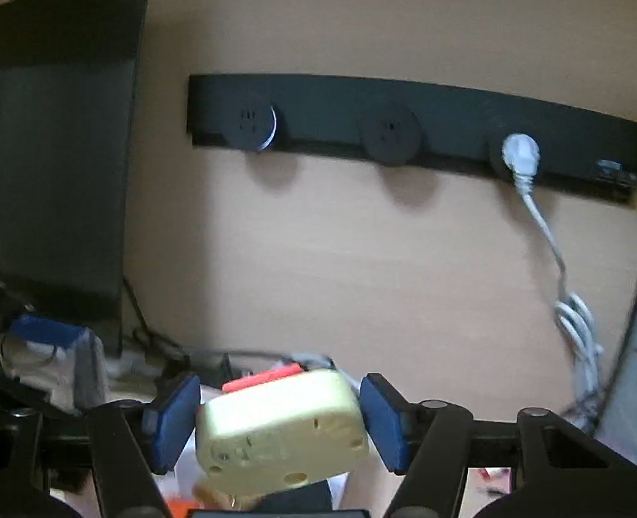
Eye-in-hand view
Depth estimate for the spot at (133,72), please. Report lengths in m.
~0.408 m
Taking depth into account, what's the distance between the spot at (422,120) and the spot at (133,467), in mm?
~411 mm
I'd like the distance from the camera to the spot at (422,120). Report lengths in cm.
~42.0 cm
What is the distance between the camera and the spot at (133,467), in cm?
~6.6 cm
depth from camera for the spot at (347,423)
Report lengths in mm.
~113 mm
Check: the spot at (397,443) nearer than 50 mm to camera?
no
